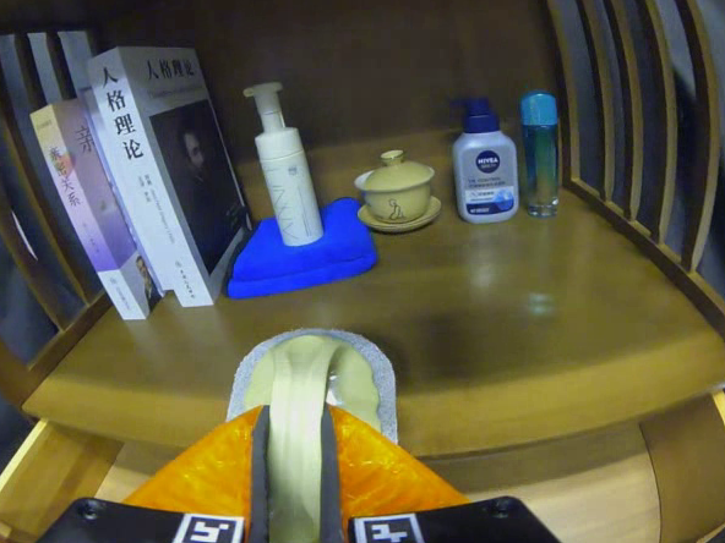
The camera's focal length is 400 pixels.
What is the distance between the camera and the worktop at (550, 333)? It's roughly 0.248 m from the lens.
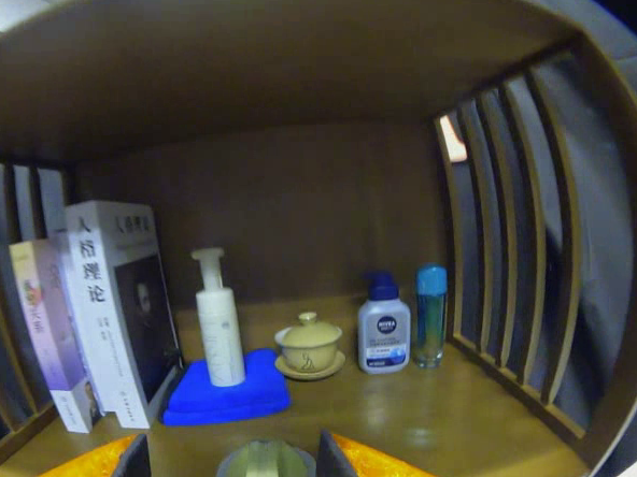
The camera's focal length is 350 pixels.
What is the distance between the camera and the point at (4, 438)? It's roughly 0.186 m from the lens.
